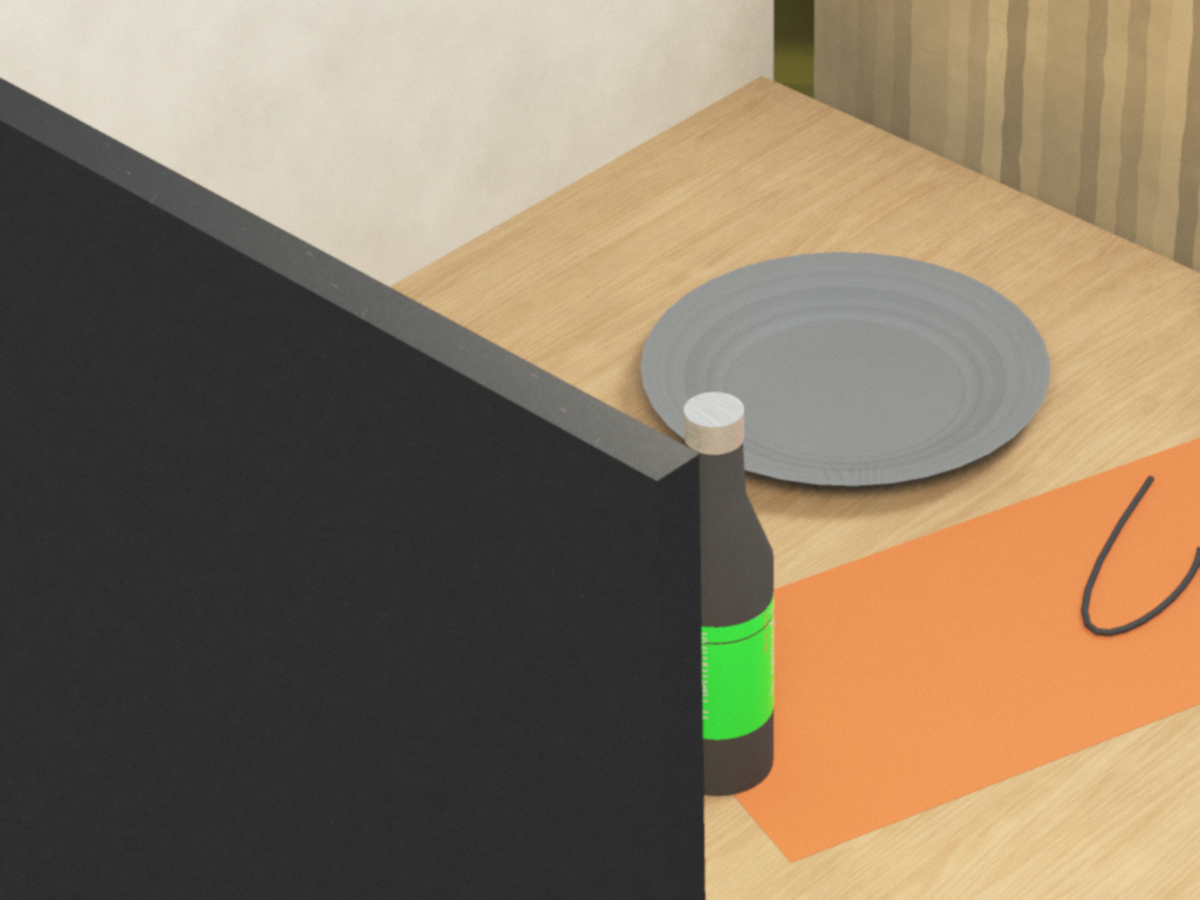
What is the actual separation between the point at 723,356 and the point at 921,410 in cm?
13.2

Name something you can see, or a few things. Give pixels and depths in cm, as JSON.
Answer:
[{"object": "bottle", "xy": [732, 604], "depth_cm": 184.5}]

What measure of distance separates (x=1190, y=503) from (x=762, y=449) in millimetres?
254

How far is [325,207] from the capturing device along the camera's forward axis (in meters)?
2.251

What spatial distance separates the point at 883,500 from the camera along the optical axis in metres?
2.128

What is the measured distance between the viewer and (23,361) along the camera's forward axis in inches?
56.32

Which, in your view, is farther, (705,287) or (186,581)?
(705,287)

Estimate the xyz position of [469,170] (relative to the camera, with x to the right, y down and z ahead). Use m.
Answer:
(-0.084, -0.181, 2.339)

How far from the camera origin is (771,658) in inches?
74.44

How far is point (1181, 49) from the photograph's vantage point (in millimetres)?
2346

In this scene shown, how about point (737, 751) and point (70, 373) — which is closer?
point (70, 373)

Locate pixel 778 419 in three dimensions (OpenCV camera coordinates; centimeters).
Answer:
(10.8, -1.8, 219.0)

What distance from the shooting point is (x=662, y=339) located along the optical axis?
223.4 cm

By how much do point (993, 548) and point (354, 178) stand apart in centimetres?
47.5

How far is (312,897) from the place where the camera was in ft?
4.789

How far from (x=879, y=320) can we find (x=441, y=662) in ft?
3.292

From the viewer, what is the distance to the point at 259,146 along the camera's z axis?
218.6 centimetres

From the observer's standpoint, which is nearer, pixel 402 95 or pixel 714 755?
pixel 714 755
